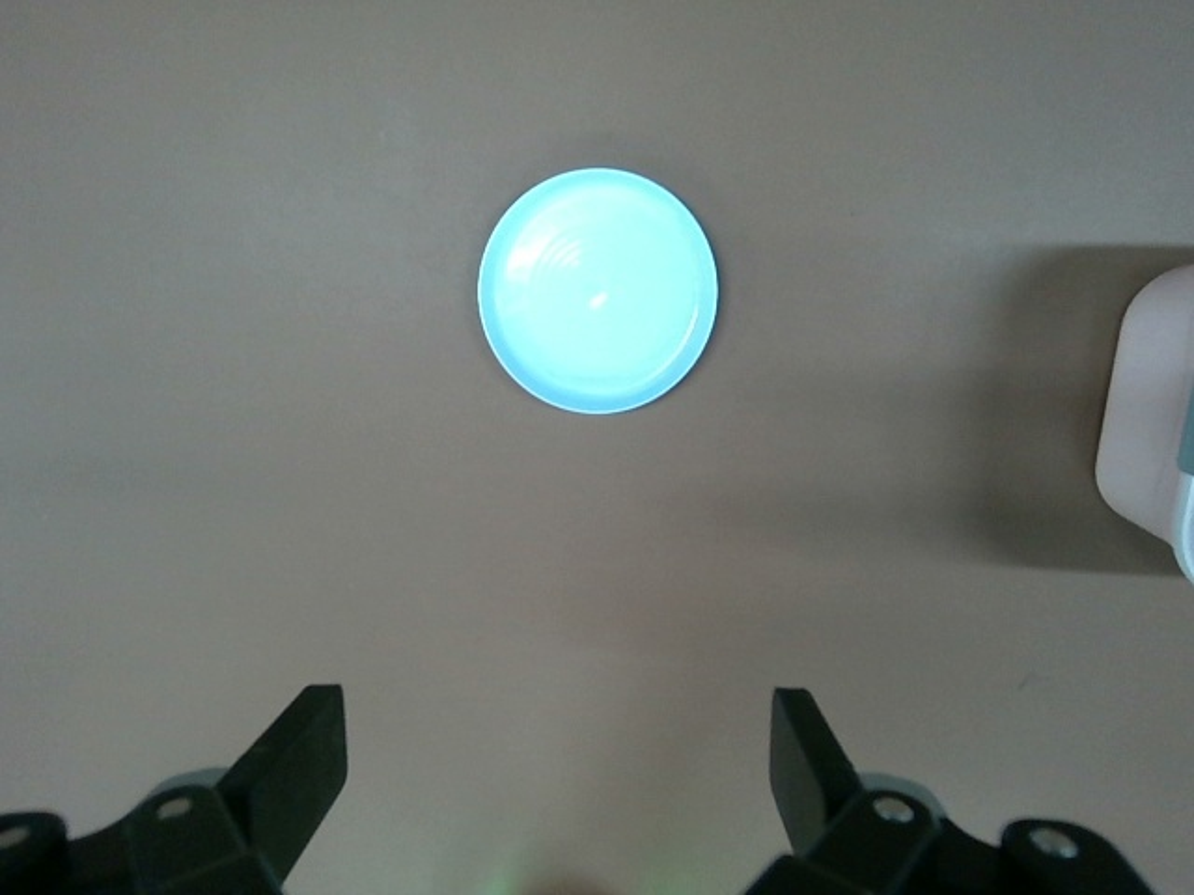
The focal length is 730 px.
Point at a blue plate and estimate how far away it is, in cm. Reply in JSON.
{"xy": [599, 271], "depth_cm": 56.4}
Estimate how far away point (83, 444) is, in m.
0.64
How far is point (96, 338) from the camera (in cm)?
61.4
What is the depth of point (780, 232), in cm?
55.4
